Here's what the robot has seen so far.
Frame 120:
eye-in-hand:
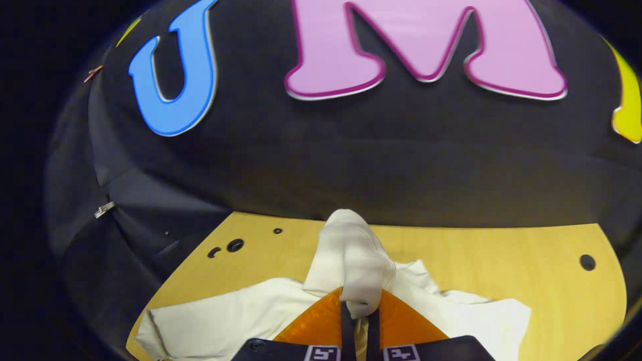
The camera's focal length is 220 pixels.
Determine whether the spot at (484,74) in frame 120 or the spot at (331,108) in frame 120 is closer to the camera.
spot at (484,74) in frame 120
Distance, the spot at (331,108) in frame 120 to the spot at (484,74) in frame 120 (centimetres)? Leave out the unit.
20.2
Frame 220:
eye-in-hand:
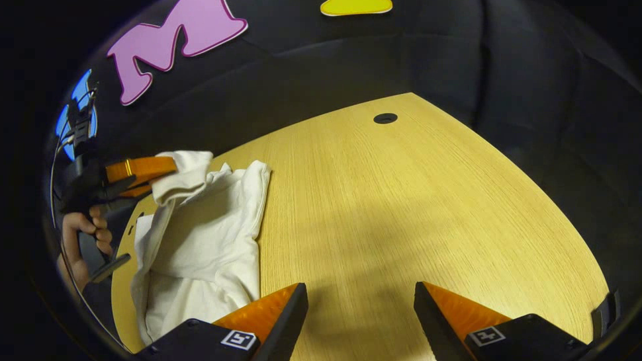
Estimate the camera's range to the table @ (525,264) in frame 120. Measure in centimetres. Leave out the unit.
22.8
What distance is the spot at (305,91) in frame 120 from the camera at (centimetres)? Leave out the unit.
25.4
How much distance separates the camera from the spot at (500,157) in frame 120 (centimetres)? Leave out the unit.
23.4
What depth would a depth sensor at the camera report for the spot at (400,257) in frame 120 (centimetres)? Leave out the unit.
36.7
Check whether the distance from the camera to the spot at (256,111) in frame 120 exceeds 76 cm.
No.
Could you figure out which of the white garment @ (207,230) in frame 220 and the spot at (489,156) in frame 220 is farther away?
white garment @ (207,230) in frame 220
